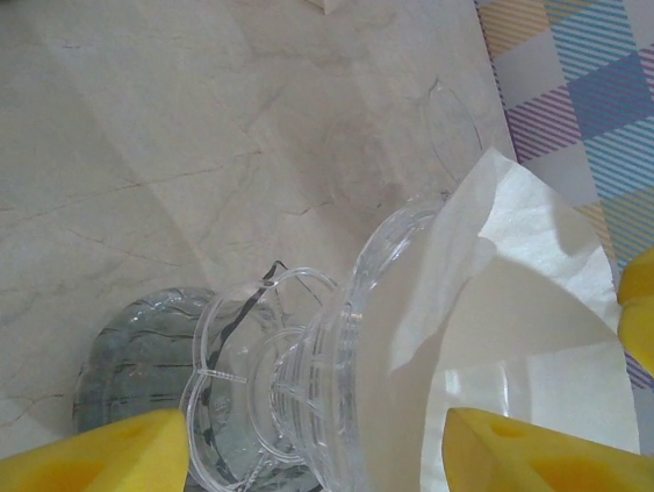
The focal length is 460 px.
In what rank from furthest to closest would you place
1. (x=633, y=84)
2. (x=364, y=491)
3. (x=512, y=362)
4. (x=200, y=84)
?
1. (x=633, y=84)
2. (x=200, y=84)
3. (x=512, y=362)
4. (x=364, y=491)

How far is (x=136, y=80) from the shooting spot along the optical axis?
26.5 centimetres

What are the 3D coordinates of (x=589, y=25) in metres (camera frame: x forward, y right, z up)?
(0.649, 0.364, 0.306)

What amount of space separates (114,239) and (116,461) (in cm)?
19.0

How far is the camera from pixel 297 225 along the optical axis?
1.084ft

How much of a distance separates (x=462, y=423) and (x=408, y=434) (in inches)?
0.57

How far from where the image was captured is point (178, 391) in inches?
6.51

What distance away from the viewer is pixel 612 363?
13.3cm

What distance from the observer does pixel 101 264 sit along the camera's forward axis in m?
0.226

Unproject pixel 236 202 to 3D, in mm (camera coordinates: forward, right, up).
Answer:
(296, -59, 28)

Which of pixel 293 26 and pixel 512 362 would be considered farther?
pixel 293 26

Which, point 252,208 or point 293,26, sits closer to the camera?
point 252,208

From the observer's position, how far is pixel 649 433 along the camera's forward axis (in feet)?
2.034

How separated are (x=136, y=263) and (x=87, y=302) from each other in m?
0.033

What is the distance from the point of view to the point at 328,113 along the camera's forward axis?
386 millimetres

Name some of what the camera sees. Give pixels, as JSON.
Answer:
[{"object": "greyish glass vessel", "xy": [133, 351]}, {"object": "white paper coffee filter", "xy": [504, 282]}, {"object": "clear plastic dripper", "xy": [284, 411]}]

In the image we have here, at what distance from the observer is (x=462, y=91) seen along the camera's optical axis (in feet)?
1.948

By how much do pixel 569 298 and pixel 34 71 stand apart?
0.258 meters
